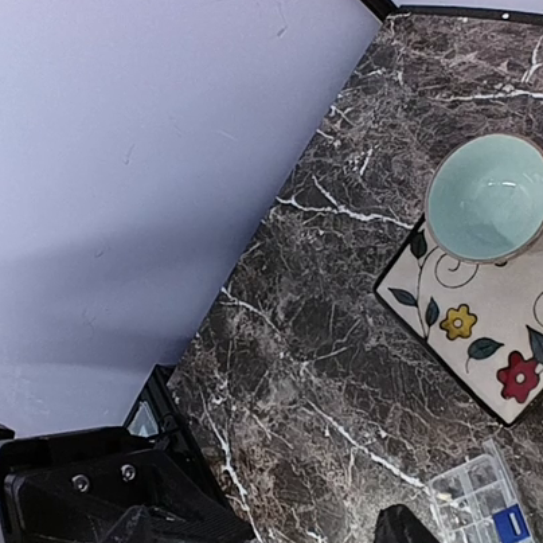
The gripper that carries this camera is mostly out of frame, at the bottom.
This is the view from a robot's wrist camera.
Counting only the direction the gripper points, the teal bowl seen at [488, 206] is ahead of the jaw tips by 31.1 cm.
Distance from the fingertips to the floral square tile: 34.2 cm.
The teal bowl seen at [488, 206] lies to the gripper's right.
